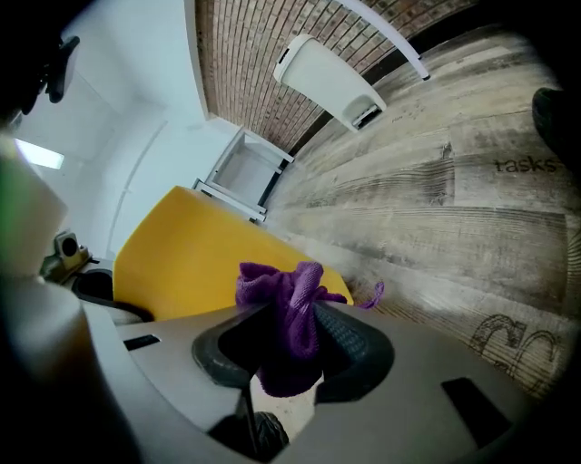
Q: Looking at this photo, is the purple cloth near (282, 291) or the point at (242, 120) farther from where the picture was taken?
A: The point at (242, 120).
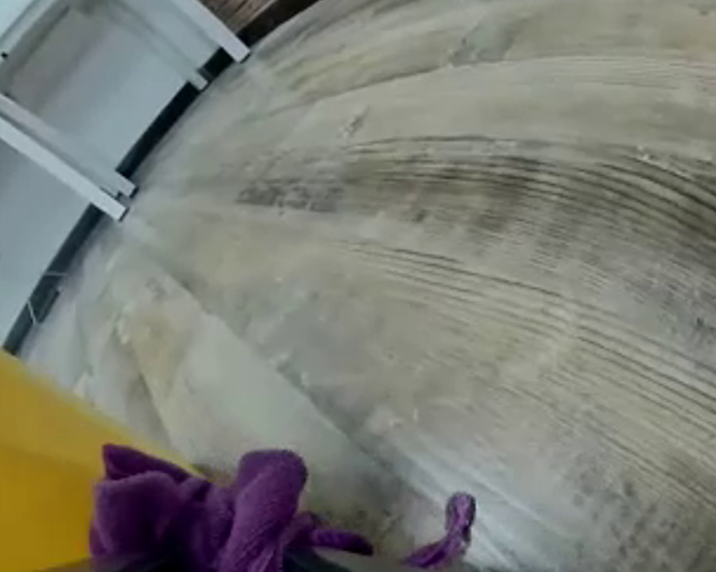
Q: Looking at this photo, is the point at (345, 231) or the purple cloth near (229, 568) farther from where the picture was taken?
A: The point at (345, 231).
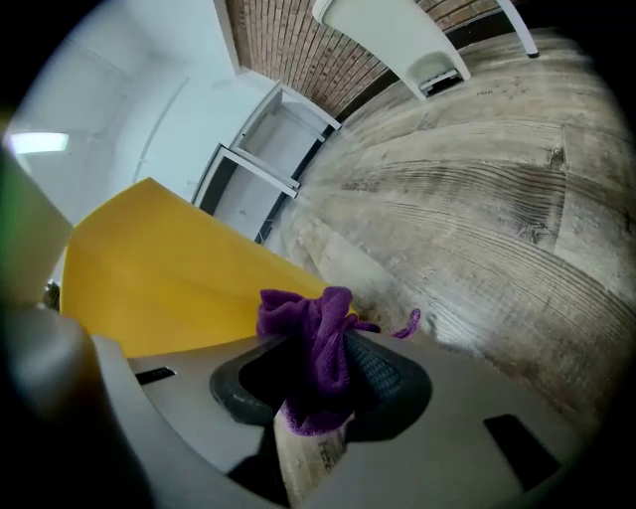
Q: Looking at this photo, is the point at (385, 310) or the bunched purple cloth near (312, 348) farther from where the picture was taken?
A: The point at (385, 310).
